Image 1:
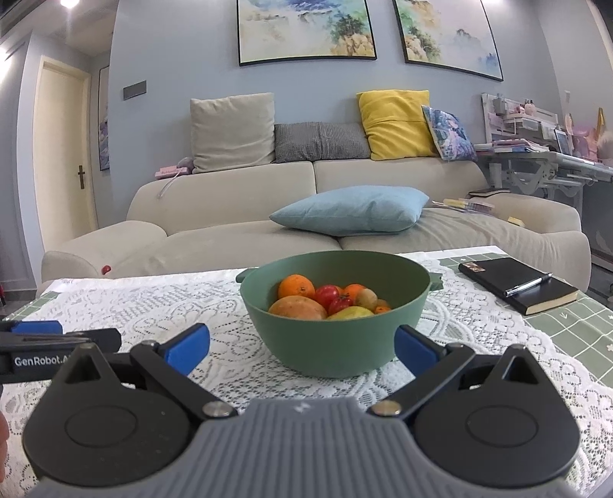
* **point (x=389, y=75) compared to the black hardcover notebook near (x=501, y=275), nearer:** black hardcover notebook near (x=501, y=275)
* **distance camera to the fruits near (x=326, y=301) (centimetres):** 33
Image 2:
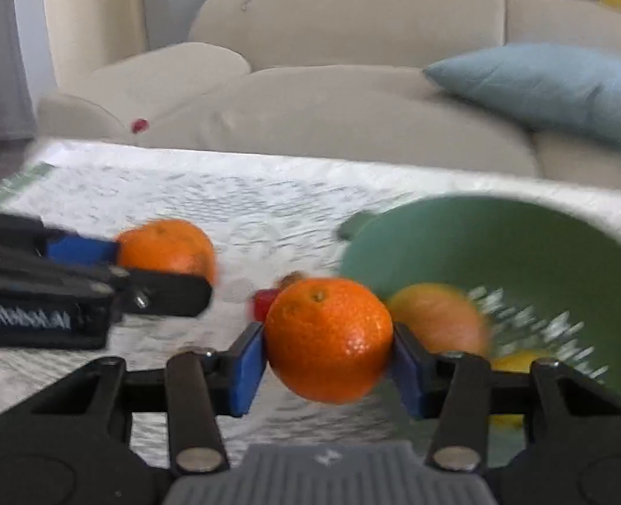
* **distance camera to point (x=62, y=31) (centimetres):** 206
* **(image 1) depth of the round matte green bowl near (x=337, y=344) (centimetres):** 22
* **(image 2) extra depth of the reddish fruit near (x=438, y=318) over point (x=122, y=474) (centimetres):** 18
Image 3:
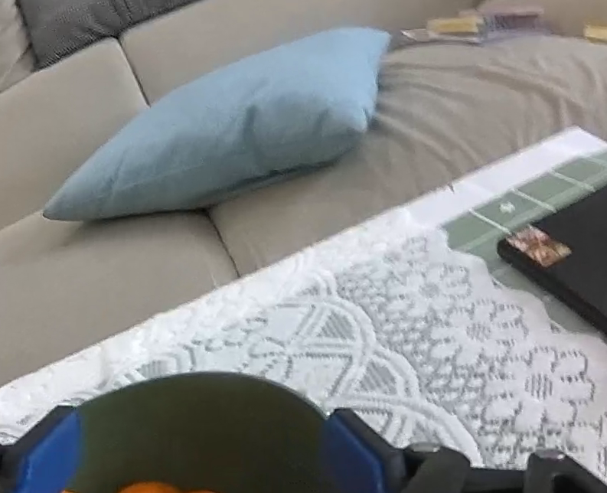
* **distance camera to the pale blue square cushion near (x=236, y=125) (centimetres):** 65
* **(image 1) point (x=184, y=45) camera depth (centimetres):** 129
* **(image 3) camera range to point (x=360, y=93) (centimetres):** 64
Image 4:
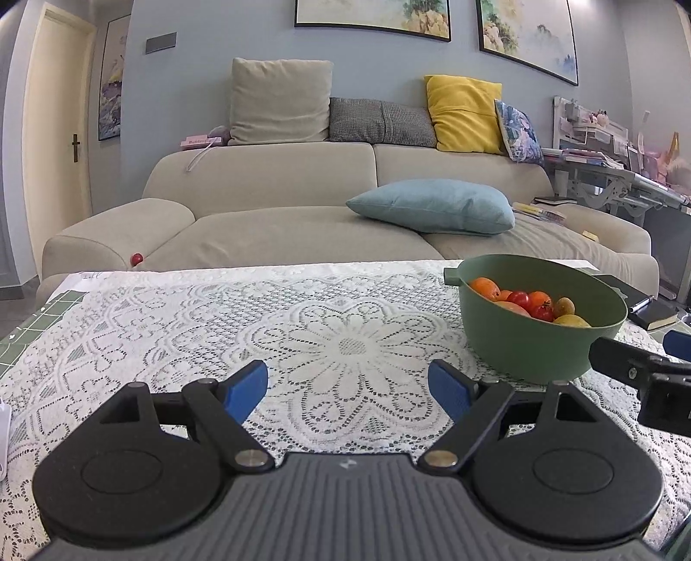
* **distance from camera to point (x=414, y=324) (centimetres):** 39
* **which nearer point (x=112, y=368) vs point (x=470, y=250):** point (x=112, y=368)
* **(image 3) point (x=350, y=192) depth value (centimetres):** 62
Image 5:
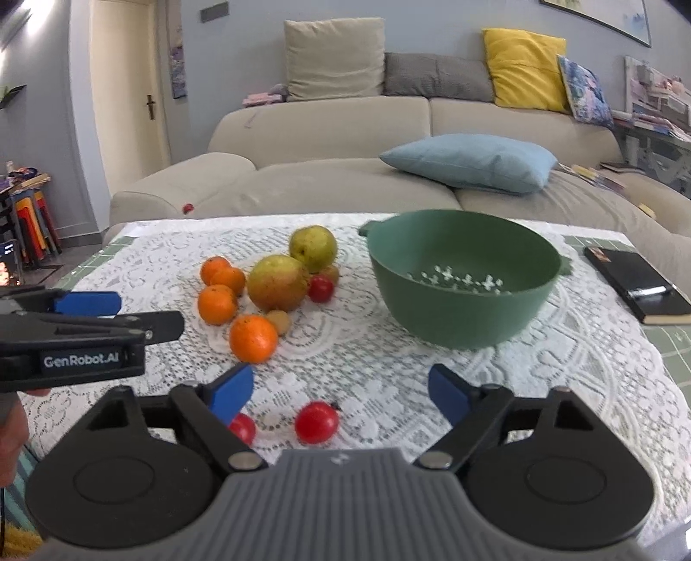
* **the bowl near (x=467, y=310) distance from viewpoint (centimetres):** 23
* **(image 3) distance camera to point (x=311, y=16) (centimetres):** 120
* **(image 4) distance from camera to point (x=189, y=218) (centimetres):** 110
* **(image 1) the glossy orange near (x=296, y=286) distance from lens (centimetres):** 34
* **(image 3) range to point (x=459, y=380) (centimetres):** 32
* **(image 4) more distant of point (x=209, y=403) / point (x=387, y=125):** point (x=387, y=125)
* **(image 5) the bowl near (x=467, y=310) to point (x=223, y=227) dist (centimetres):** 54
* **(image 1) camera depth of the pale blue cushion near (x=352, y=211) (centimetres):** 80
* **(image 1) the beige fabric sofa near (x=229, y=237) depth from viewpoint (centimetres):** 90
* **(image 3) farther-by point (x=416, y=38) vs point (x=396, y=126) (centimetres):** 42
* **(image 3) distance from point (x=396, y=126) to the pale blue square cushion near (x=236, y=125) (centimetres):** 20
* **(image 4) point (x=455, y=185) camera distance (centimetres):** 85
